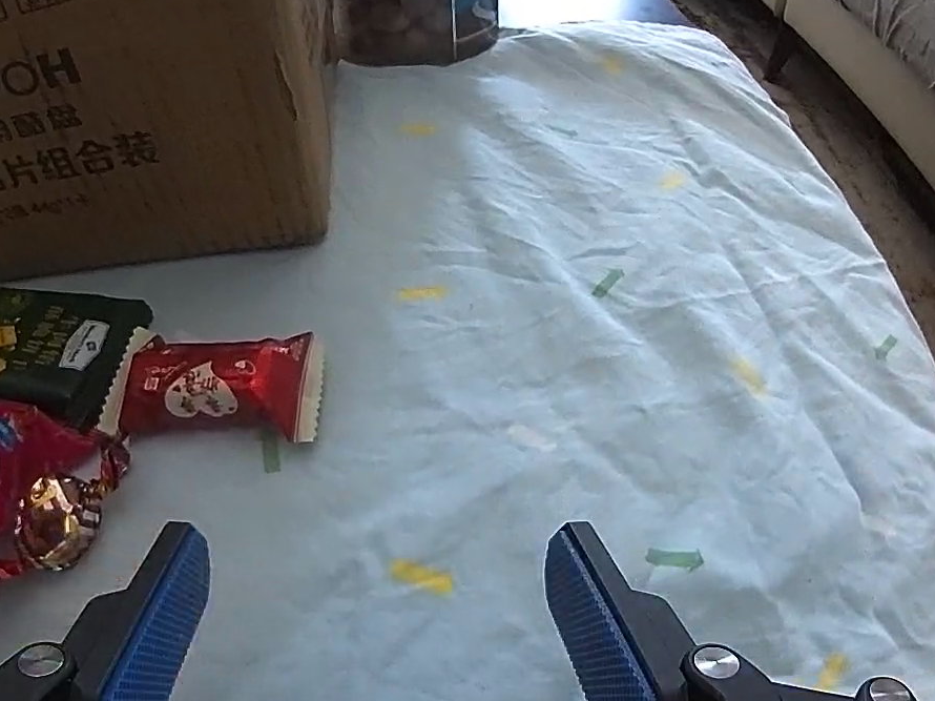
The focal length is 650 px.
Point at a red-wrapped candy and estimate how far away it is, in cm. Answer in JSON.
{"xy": [248, 379], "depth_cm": 16.9}
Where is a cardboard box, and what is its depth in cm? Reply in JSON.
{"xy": [73, 62], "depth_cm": 15.7}
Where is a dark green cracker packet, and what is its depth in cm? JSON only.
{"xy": [55, 351], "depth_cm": 18.4}
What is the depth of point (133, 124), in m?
0.177
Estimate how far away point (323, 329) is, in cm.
20.2
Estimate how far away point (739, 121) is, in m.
0.254
